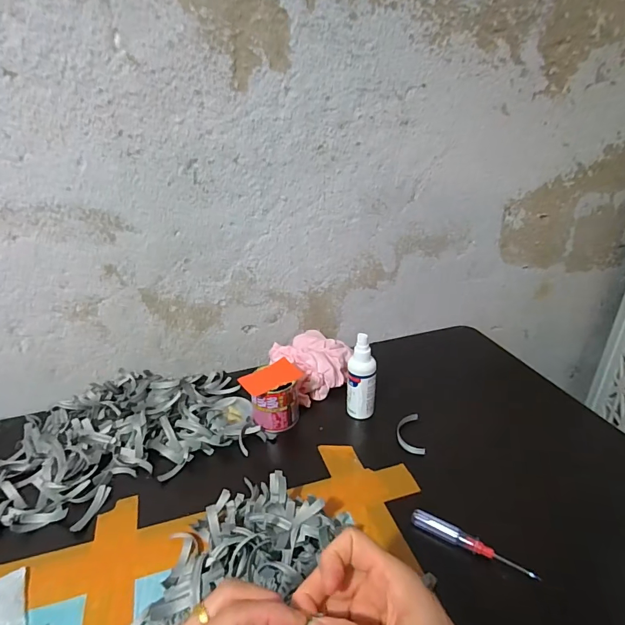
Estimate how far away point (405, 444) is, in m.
0.533
